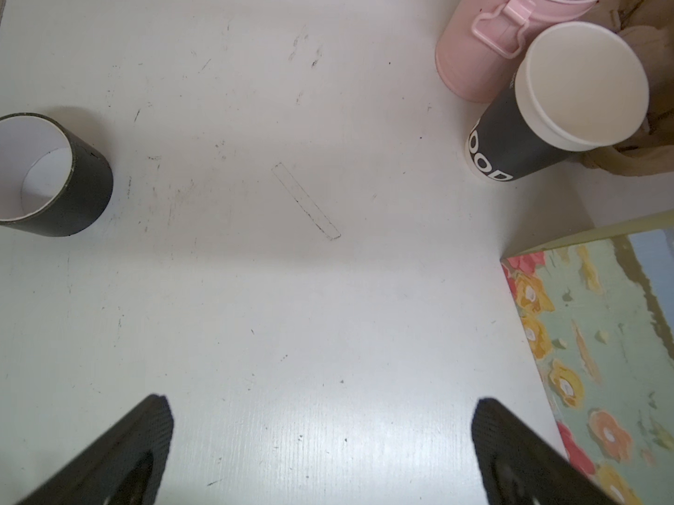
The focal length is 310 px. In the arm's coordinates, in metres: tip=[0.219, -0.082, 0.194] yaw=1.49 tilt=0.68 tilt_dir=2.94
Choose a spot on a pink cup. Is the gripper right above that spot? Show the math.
Pink cup: pixel (502, 14)
Where the gripper would land: (300, 349)
Offset right in the image ≈ 0.152 m
Offset up in the image ≈ 0.241 m
Image right, in the arm's axes = (cos(yaw), sin(yaw)) = (cos(1.49), sin(1.49)) = (0.081, 0.997)
Image up, in the arm's axes = (-sin(yaw), cos(yaw)) = (-0.997, 0.081)
Move = offset right * image right + offset up * image up = 0.152 * (0.081, 0.997) + 0.241 * (-0.997, 0.081) = (-0.228, 0.171) m
Goal = tip + move = (0.219, -0.082) + (-0.228, 0.171) = (-0.009, 0.089) m
Distance to move = sqrt((-0.228)^2 + 0.171^2) = 0.285 m
Lined up (within 0.02 m)? 0.285 >= 0.02, so no
